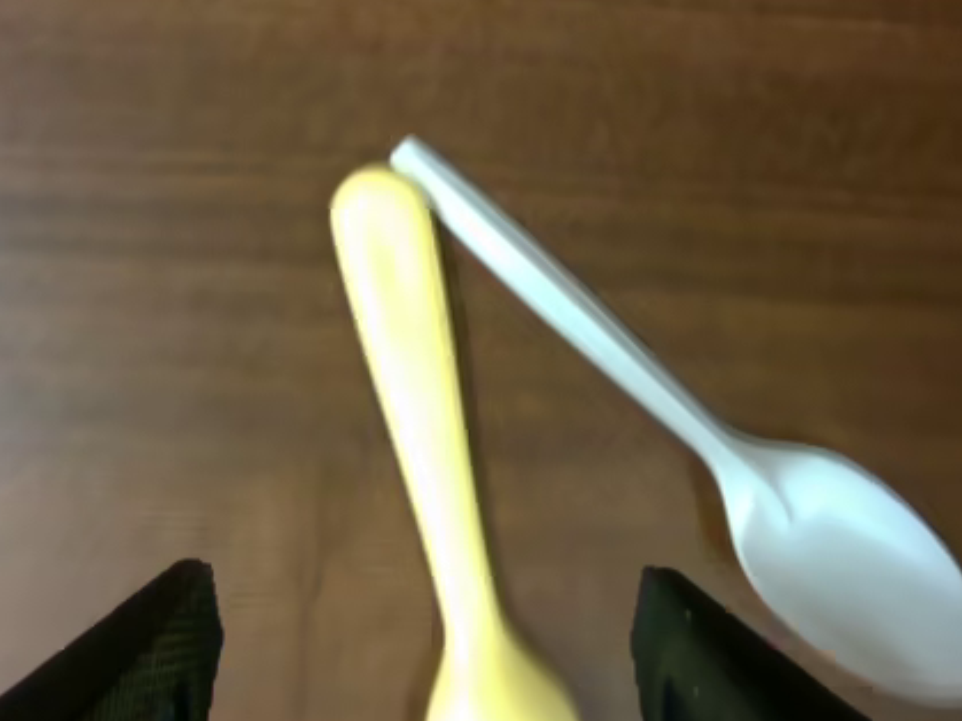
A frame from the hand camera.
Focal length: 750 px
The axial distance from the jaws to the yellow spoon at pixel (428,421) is 7.2 cm.
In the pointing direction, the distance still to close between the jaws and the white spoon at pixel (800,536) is 6.2 cm.
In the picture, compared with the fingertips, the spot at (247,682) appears lower.
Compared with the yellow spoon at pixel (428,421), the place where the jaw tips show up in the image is lower.
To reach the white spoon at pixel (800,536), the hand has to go right.
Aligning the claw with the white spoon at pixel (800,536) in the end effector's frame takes 8.5 cm right and 4.2 cm down.
